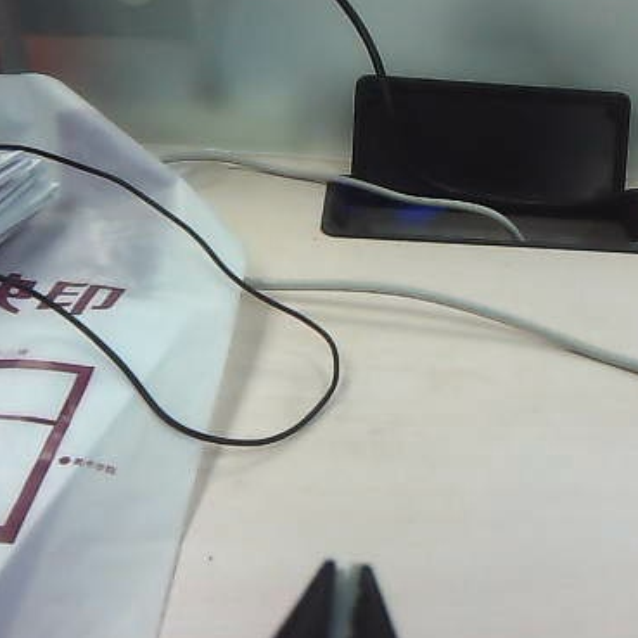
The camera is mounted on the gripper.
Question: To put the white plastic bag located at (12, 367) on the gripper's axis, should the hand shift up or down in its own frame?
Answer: down

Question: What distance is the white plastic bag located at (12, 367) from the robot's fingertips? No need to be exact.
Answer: 30 cm

